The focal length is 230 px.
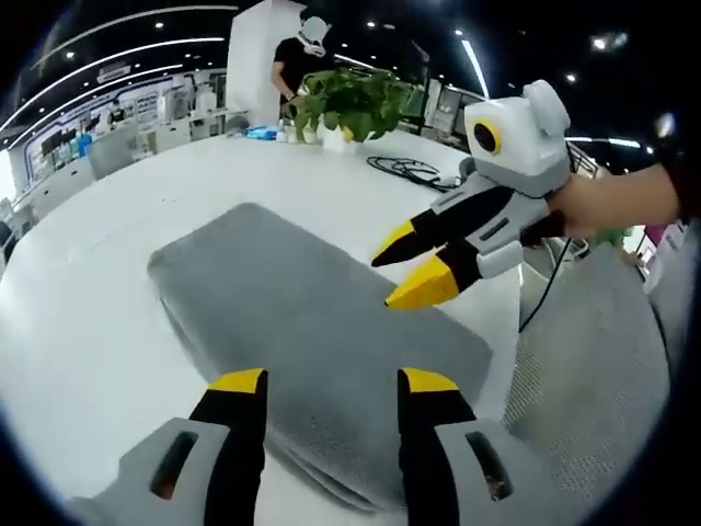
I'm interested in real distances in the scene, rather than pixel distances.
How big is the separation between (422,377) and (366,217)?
0.990 ft

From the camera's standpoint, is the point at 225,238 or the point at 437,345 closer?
the point at 437,345

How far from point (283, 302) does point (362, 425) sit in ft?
0.413

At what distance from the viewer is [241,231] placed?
271mm

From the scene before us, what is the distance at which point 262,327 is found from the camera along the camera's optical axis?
0.184 meters

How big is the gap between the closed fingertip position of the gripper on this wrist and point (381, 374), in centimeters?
6.7

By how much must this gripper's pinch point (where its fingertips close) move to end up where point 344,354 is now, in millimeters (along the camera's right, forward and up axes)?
(4, 55, -20)

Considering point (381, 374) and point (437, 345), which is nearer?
point (381, 374)

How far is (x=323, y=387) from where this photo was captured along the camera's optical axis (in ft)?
0.515

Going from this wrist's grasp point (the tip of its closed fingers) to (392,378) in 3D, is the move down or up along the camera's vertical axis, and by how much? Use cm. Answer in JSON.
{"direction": "down", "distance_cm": 3.8}

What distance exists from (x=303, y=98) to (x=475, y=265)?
0.683 metres

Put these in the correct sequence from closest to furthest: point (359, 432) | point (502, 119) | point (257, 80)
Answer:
point (502, 119) < point (359, 432) < point (257, 80)

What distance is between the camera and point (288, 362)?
166 millimetres

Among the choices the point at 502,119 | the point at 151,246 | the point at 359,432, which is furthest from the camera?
the point at 151,246

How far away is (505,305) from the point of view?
0.851 feet

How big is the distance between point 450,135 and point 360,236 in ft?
21.473

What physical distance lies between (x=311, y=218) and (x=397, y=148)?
73.6 centimetres

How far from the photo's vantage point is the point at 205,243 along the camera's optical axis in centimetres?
24.7

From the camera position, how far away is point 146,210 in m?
0.317

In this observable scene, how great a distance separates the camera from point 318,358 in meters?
0.173

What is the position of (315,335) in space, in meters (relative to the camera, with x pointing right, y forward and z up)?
(-0.022, 0.188, -0.057)

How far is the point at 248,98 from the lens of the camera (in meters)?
2.271

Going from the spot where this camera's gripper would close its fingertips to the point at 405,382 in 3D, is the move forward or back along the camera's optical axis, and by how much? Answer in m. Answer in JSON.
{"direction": "back", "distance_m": 0.027}

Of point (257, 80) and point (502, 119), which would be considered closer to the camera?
point (502, 119)

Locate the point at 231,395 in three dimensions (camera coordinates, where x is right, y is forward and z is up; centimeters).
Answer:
(-4.4, 7.4, -5.0)

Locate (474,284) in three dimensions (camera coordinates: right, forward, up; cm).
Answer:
(18.1, 28.2, -2.3)

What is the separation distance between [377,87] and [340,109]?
0.419 ft
